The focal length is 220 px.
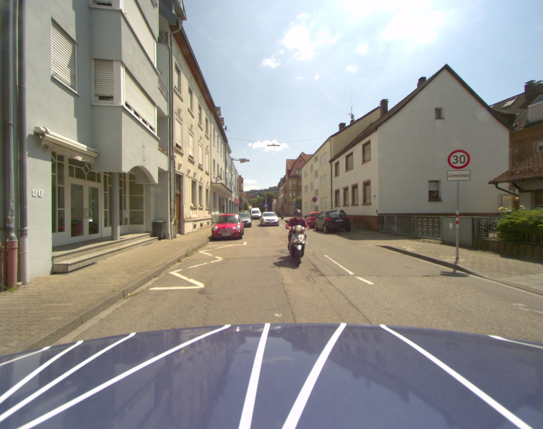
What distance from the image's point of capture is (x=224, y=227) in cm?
1226

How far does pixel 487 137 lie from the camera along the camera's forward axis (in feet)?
51.9

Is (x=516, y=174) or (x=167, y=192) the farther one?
(x=516, y=174)

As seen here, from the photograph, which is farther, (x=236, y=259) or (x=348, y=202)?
(x=348, y=202)

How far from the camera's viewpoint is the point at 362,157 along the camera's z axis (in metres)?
17.2

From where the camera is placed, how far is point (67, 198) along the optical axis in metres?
6.89

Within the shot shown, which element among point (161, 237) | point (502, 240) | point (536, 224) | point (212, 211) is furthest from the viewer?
point (212, 211)

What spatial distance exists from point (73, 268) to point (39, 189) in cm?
190

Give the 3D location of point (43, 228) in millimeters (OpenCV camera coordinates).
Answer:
(-4988, 311, 4829)

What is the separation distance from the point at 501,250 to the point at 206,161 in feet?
62.4

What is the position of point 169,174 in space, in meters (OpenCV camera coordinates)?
(-5.13, -2.01, 11.18)

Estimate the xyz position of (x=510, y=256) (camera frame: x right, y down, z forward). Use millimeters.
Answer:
(7436, 1304, 7108)

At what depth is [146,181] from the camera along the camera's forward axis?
904 centimetres

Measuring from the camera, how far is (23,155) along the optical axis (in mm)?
4370

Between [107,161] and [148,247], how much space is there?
441 centimetres

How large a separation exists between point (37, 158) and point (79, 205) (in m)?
3.25

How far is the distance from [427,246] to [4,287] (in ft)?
40.3

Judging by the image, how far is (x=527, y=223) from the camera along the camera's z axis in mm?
6514

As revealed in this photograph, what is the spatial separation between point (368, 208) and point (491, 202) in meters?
8.40

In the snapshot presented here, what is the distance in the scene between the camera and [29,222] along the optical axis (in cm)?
449

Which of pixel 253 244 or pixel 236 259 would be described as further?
pixel 253 244

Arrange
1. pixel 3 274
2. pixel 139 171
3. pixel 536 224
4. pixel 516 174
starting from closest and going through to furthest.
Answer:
pixel 3 274
pixel 536 224
pixel 139 171
pixel 516 174

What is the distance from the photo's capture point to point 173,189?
11802 mm
